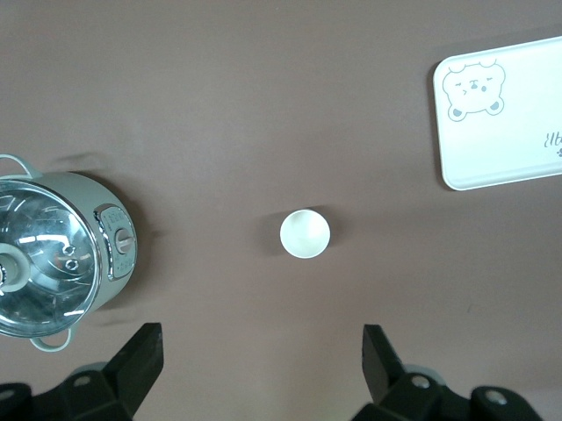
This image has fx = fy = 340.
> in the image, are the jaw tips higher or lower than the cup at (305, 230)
lower
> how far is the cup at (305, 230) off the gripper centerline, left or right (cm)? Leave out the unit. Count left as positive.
-4.3
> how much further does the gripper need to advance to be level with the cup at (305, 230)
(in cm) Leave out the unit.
36.6
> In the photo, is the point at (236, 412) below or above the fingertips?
below
